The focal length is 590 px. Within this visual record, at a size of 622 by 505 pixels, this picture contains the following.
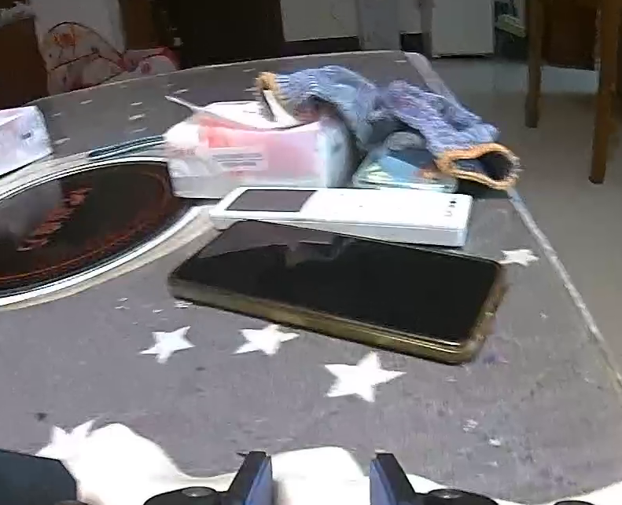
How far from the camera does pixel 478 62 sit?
4060 mm

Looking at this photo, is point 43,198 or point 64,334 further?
point 43,198

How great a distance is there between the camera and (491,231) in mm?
331

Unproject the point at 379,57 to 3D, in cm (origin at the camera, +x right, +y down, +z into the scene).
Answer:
(10.2, -29.9, 85.2)

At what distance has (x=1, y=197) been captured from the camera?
19.88 inches

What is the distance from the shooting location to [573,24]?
3.362m

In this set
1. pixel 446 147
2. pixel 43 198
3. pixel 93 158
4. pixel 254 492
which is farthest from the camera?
pixel 93 158

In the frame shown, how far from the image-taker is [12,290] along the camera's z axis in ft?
1.111

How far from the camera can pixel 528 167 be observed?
7.146 feet

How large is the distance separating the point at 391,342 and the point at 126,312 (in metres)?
0.140

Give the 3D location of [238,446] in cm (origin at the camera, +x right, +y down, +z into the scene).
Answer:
(-2.7, 7.1, 20.4)

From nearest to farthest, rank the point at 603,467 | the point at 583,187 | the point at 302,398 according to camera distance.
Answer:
the point at 603,467 → the point at 302,398 → the point at 583,187

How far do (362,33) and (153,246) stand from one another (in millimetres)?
4479

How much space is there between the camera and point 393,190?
354 millimetres

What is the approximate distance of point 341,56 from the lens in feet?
2.871

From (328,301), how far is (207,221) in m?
0.146

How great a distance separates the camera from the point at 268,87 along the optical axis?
37.4 cm

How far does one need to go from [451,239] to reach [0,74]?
12.671 ft

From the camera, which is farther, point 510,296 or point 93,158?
point 93,158

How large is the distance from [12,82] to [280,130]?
3.810m

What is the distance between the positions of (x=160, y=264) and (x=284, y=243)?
0.254ft

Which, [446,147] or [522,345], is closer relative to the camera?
[522,345]

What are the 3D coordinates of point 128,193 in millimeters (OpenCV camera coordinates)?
(-149, -51, 463)
